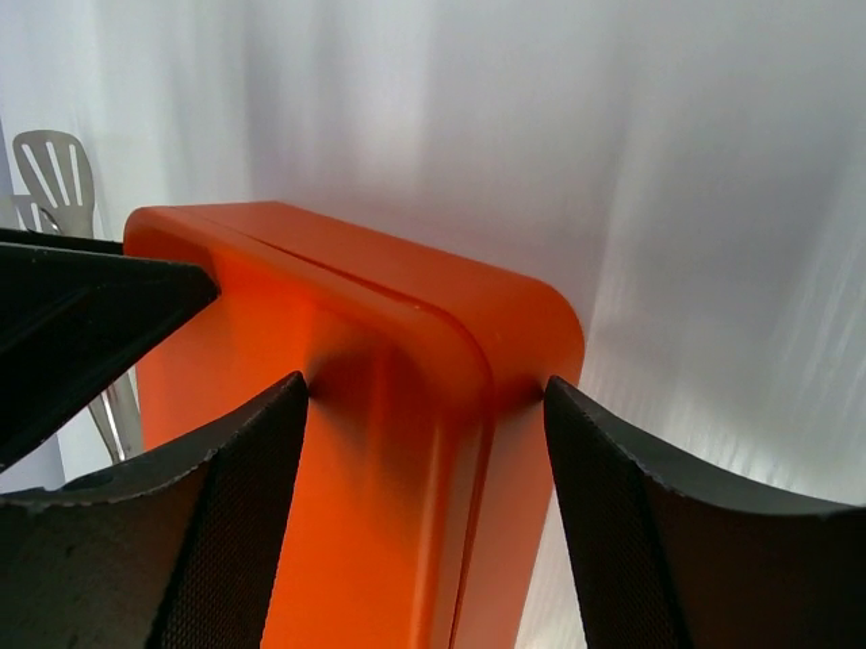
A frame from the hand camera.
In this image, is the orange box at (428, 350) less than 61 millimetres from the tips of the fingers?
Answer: yes
